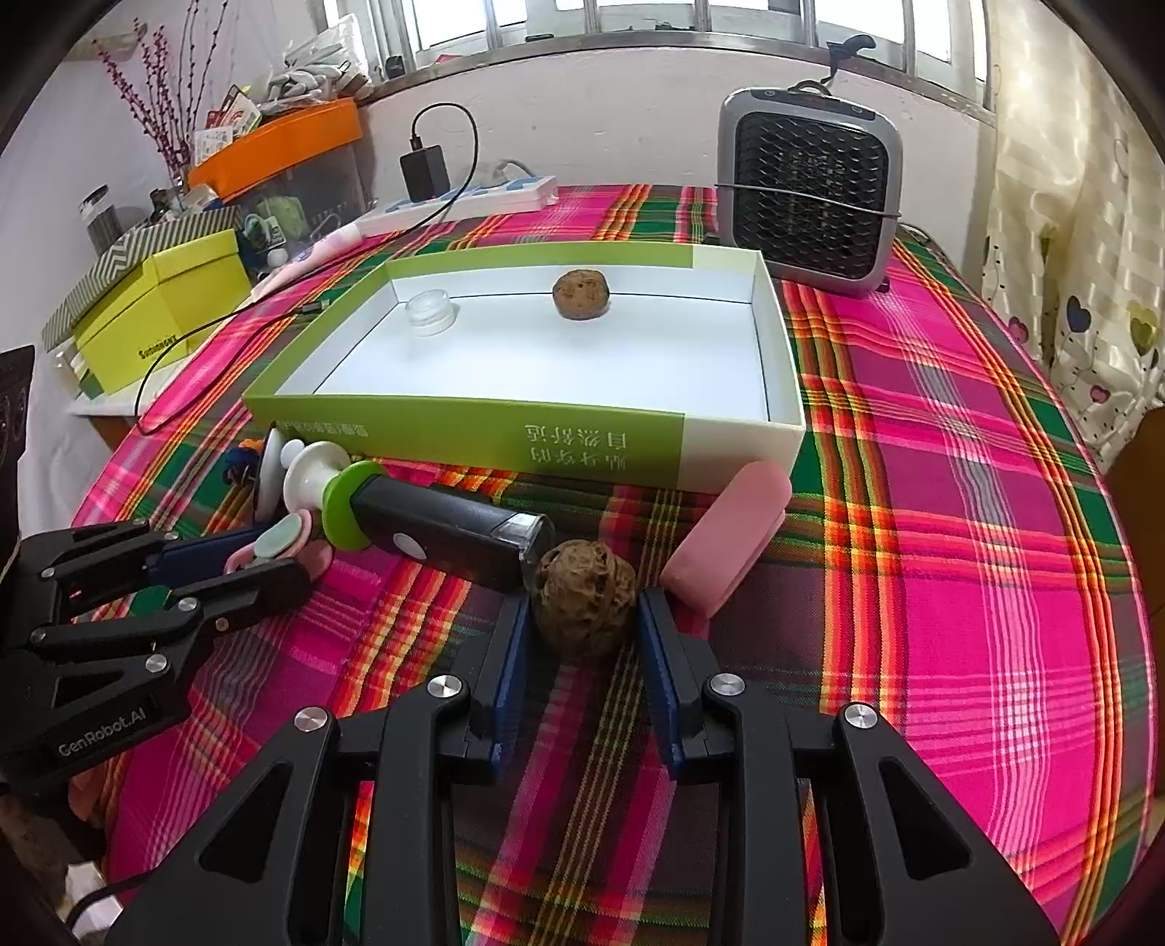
Dragging the grey heater to the left in the image: away from the centre or toward the centre? Answer: Toward the centre
If someone denied that the power strip is farther from the camera than the brown walnut, would they be right or wrong? Answer: Wrong
Suppose one were moved onto the camera's line of sight to the other, both keeping their distances. Which of the pink block located at (x=729, y=546) or the grey heater would be blocked? Answer: The grey heater
If I poke the right side of the grey heater, as seen in the image, does it move closer to the power strip? Answer: Yes
Which of the power strip or the pink block located at (x=729, y=546) could a straight wire from the camera reach only using the longer length? Answer: The power strip
